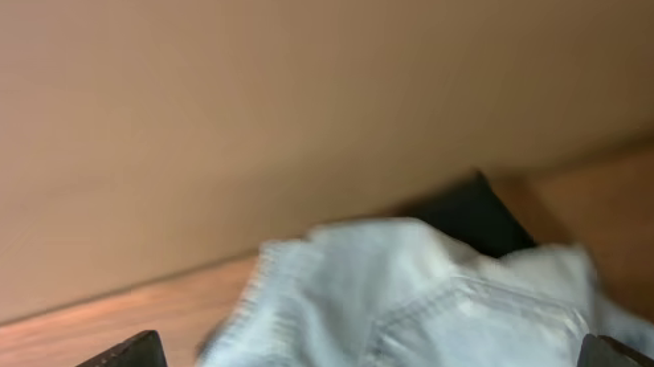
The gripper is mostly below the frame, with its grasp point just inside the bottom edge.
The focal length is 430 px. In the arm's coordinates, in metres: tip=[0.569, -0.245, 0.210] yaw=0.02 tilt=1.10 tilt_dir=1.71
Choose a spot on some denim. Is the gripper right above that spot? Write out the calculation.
Denim: pixel (395, 334)
Spot straight below the gripper: below the image
Error right in the image ≈ -0.030 m
Error up in the image ≈ 0.064 m
Image right, in the arm's axes = (cos(yaw), sin(yaw)) = (cos(0.02), sin(0.02)) = (1.000, 0.020)
Image up, in the arm's axes = (-sin(yaw), cos(yaw)) = (-0.020, 1.000)
Move = error right × image right + error up × image up = -0.030 × (1.000, 0.020) + 0.064 × (-0.020, 1.000) = (-0.031, 0.063) m
New position = tip + move = (0.569, -0.245) + (-0.031, 0.063) = (0.538, -0.182) m
Length of the move = √((-0.031)² + 0.063²) = 0.070 m
Lined up (within 0.02 m)? 0.070 ≥ 0.02, so no
